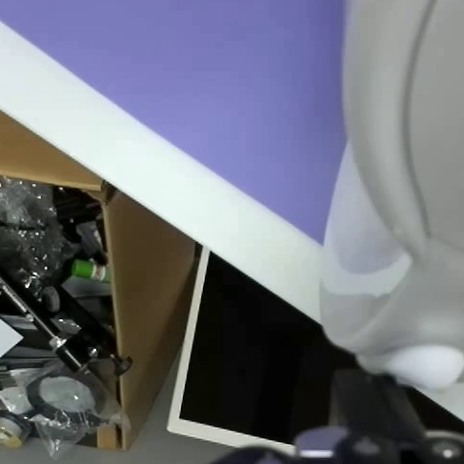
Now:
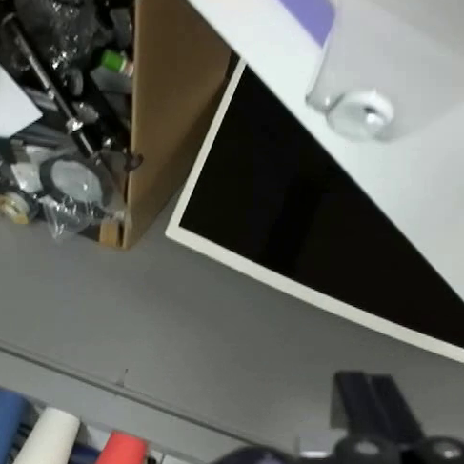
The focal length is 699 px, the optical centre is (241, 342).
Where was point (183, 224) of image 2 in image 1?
[183, 416]
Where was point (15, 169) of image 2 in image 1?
[2, 394]
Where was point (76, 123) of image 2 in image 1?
[60, 340]
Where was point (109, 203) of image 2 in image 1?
[102, 409]
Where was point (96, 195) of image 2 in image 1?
[88, 403]
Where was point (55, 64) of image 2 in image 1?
[27, 284]
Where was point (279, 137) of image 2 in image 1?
[259, 307]
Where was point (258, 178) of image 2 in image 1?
[248, 352]
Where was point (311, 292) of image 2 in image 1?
hidden
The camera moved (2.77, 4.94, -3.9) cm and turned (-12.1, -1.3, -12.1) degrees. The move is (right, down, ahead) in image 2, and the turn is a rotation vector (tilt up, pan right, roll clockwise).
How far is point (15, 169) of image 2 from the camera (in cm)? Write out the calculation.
In image 1: (2, 394)
Lens distortion: small
With the camera's turn undone = (2, 394) rotated by (12.1, 1.3, 12.1) degrees = (26, 197)
Disparity in y = 197 − 169 = 28 px
Pixels from centre = 197 − 342 = -145 px
Depth = (focal length × move down − pixels from centre × move ahead) / disparity = (699 × 4.94 − (-145) × (-3.9)) / 28 = (3453.06 − 565.5) / 28 = 2887.56 / 28 = 103.1 cm
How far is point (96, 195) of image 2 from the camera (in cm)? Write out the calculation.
In image 1: (88, 403)
Lens distortion: small
With the camera's turn undone = (88, 403) rotated by (12.1, 1.3, 12.1) degrees = (109, 224)
Disparity in y = 224 − 195 = 29 px
Pixels from centre = 224 − 342 = -118 px
Depth = (focal length × move down − pixels from centre × move ahead) / disparity = (699 × 4.94 − (-118) × (-3.9)) / 29 = (3453.06 − 460.2) / 29 = 2992.86 / 29 = 103.2 cm
